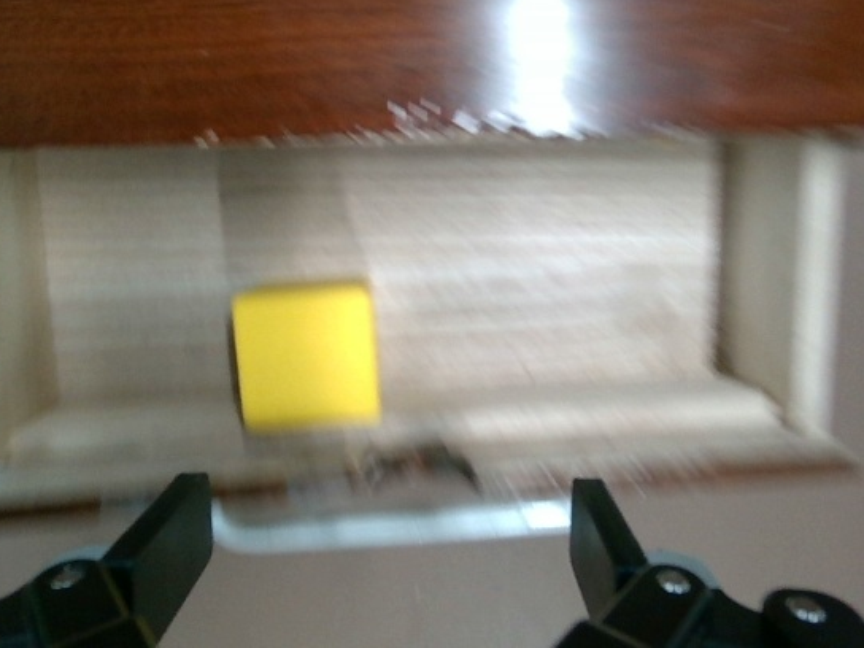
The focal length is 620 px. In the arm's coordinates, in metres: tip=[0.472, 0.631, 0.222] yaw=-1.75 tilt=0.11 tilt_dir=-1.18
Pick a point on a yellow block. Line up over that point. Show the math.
Yellow block: at (308, 356)
Spot straight below the gripper: (387, 389)
Error right in the picture ≈ -0.031 m
Error up in the picture ≈ 0.021 m
Picture right, in the arm's axes = (cos(yaw), sin(yaw)) = (cos(-1.75), sin(-1.75)) = (-0.178, -0.984)
Picture up, in the arm's axes = (-sin(yaw), cos(yaw)) = (0.984, -0.178)
Move = error right * picture right + error up * picture up = -0.031 * (-0.178, -0.984) + 0.021 * (0.984, -0.178) = (0.026, 0.027) m
New position = tip + move = (0.472, 0.631) + (0.026, 0.027) = (0.498, 0.658) m
Distance to move = sqrt(0.026^2 + 0.027^2) = 0.037 m
Lined up before the move (within 0.02 m)? 0.037 >= 0.02, so no
